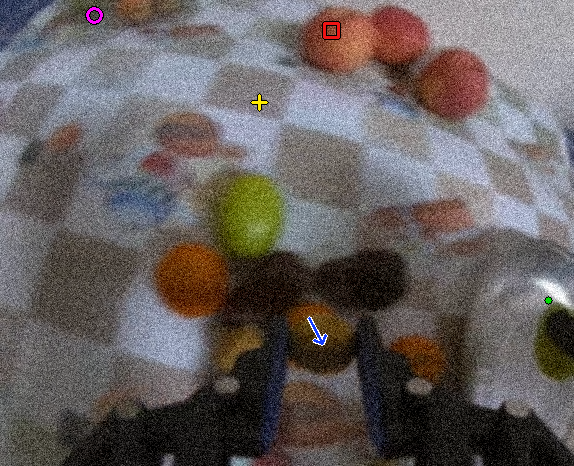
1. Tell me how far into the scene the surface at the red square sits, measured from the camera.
0.250 m
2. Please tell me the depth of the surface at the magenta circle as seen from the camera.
0.275 m
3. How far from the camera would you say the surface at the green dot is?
0.230 m
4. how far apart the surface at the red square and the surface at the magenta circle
0.285 m
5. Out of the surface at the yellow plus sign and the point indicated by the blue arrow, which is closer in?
The point indicated by the blue arrow
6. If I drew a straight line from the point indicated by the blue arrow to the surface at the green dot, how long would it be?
0.263 m
